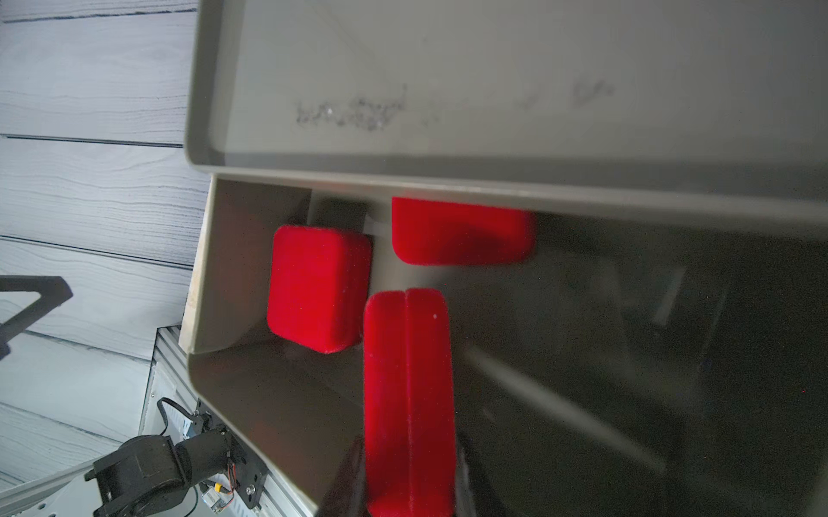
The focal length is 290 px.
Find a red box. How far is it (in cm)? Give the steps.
Position in the image: (408, 381)
Opposite edges: (365, 404), (453, 402)
Apparent span = √((453 - 365)² + (404 - 402)²) = 88 px
Physical span ≈ 2.2 cm
Depth = focal length × physical span / apparent span = 290 × 2.2 / 88 = 7.2 cm
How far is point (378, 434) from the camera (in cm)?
7.0
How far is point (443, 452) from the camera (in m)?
0.069
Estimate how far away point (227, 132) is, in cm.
11.9
